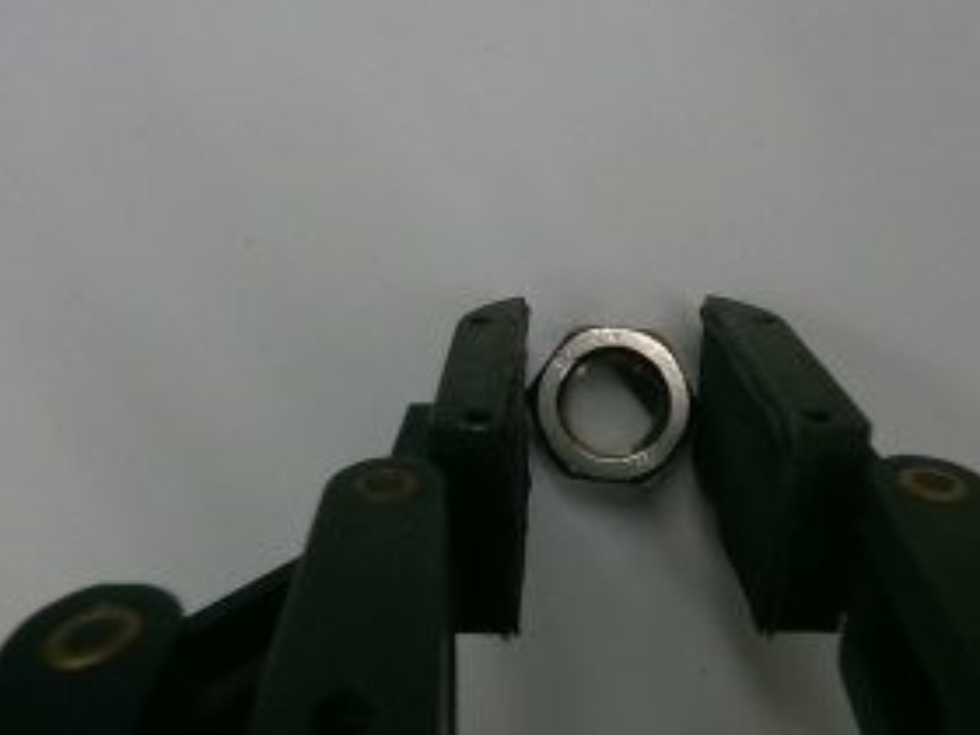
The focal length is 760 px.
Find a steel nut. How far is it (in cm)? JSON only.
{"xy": [617, 348], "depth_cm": 9.0}
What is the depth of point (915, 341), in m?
0.11
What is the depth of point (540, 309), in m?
0.12
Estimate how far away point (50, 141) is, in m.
0.13
